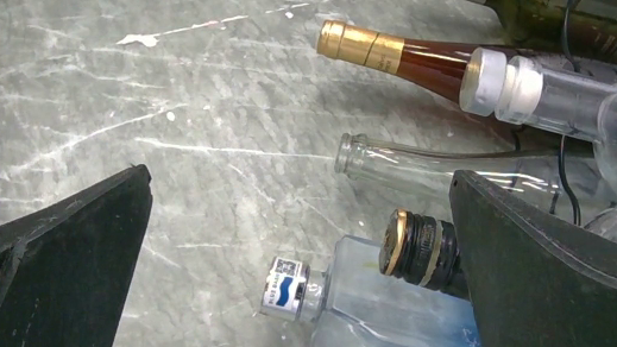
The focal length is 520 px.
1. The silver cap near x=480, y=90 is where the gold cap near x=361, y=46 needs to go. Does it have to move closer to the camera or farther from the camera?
closer
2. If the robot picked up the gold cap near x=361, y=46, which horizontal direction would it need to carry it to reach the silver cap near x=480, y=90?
right
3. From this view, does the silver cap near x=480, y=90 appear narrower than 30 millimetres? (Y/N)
Y
